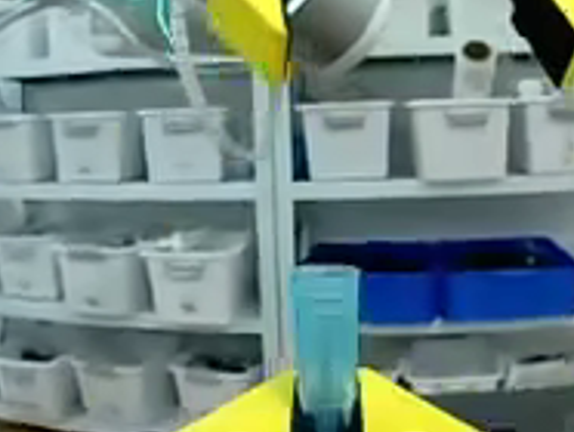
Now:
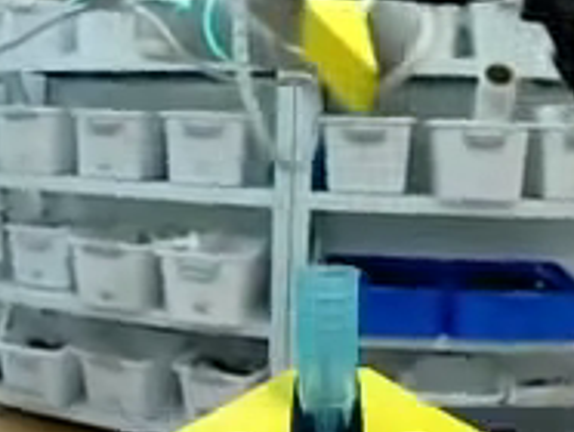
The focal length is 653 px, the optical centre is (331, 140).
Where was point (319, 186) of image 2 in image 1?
[301, 176]
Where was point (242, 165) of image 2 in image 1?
[222, 159]
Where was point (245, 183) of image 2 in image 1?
[226, 178]
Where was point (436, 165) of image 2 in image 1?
[418, 146]
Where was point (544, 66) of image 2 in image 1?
[511, 31]
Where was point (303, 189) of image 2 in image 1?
[285, 180]
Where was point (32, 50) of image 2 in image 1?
[0, 57]
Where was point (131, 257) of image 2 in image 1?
[116, 261]
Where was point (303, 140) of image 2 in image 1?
[282, 131]
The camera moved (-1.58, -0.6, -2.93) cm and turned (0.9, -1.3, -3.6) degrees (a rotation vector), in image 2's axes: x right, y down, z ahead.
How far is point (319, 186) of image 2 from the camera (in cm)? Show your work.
Same point in image 1: (301, 176)
Lens distortion: small
With the camera's turn undone = (301, 176) rotated by (-0.9, 1.3, 3.6) degrees = (313, 185)
Disparity in x = 313 - 319 = -6 px, too small to triangulate
Depth: about 206.2 cm
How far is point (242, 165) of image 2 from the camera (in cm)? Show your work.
Same point in image 1: (222, 159)
Lens distortion: small
With the camera's turn undone = (222, 159) rotated by (-0.9, 1.3, 3.6) degrees = (236, 163)
Disparity in x = 236 - 242 = -6 px, too small to triangulate
Depth: about 205.8 cm
